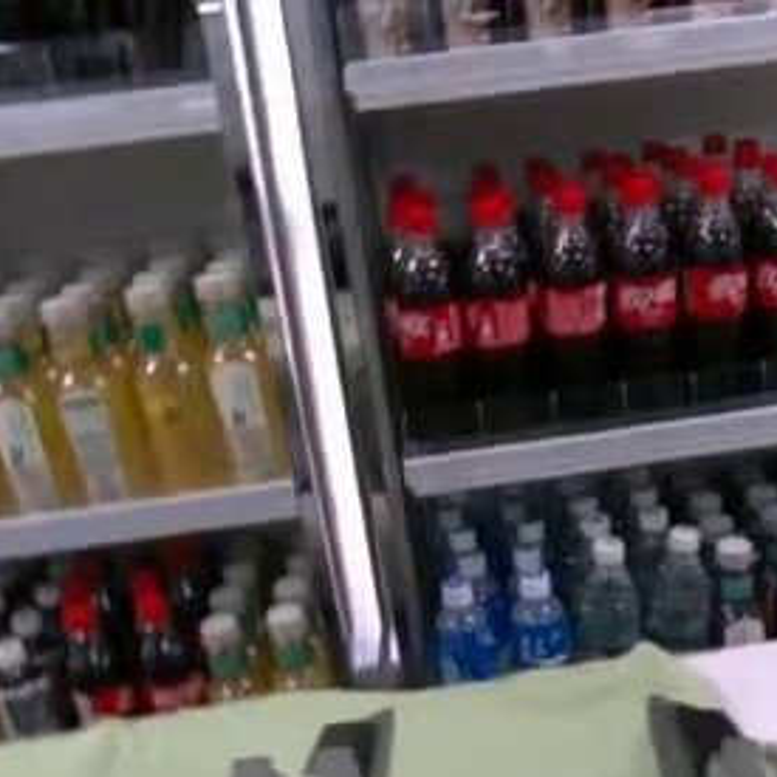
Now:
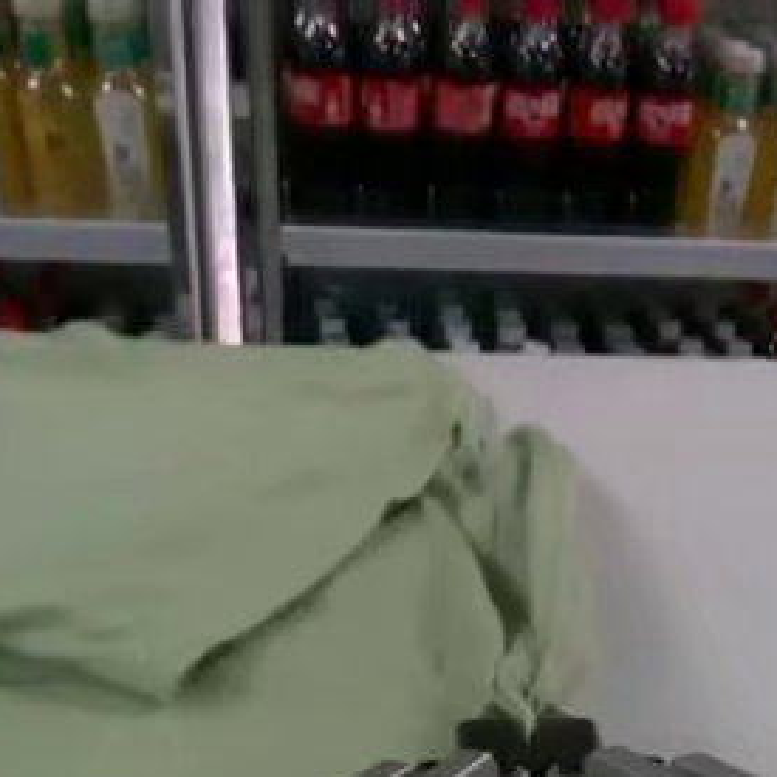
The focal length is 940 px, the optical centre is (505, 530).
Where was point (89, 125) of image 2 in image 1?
[205, 396]
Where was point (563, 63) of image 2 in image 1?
[673, 246]
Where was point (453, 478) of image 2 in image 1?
out of view
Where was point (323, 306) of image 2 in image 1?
[449, 518]
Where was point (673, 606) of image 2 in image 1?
out of view
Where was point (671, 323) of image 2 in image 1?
out of view
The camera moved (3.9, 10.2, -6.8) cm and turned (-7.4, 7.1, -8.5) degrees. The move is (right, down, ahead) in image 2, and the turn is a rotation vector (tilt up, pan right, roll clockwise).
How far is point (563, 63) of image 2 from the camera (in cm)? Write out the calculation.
Match in image 1: (673, 246)
Lens distortion: small
With the camera's turn undone = (673, 246) rotated by (7.4, -7.1, 8.5) degrees = (610, 135)
Parallax in y = 135 - 63 = 72 px
Pixels from centre = 135 - 530 = -395 px
Depth = (focal length · move down - pixels from centre · move ahead) / parallax = (940 · 10.2 - (-395) · (-6.8)) / 72 = (9588 - 2686) / 72 = 6902 / 72 = 95.9 cm
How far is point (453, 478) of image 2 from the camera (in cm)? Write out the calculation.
Match in image 1: out of view, so can't triangulate
Depth ≈ 35.6 cm
